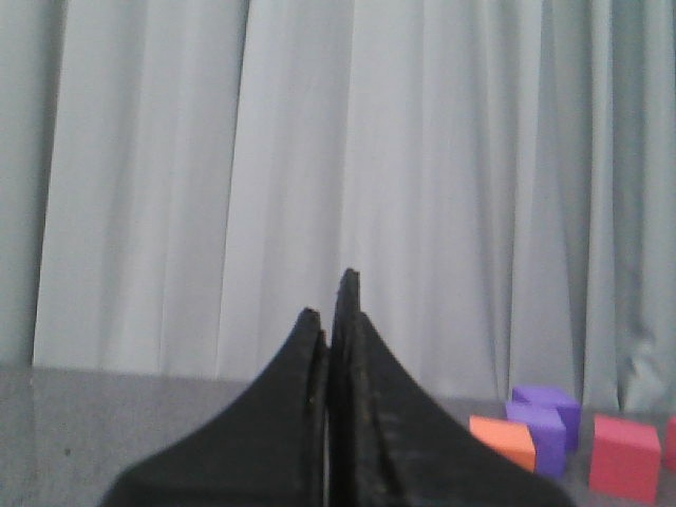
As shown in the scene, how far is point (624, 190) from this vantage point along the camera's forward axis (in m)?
0.77

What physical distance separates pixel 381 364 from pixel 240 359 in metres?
0.75

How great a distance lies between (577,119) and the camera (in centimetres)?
77.3

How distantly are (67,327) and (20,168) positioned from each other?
26.0cm

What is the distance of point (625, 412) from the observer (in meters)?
0.77

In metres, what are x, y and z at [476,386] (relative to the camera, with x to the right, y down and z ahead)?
(0.208, 0.235, 0.783)

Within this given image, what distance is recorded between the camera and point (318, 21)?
31.92 inches

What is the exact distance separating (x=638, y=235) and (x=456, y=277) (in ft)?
0.89

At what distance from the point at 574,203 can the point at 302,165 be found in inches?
16.14

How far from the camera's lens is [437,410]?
8.0cm

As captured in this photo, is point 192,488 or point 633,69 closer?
point 192,488

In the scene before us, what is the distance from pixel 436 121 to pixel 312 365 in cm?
71.8

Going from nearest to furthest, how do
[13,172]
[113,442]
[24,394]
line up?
[113,442] → [24,394] → [13,172]

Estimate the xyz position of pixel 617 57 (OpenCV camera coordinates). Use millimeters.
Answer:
(410, -254, 769)

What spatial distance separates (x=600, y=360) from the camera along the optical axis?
76.4 cm

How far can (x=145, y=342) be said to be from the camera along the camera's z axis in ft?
2.66

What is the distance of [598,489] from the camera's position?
1.775 ft

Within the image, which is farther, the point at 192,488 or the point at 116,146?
the point at 116,146

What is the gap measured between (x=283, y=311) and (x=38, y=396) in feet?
1.14

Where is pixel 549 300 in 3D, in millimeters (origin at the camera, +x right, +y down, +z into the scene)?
(307, 103, 758)

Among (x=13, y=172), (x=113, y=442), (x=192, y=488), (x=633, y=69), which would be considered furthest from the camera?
(x=13, y=172)

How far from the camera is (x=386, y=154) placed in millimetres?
788
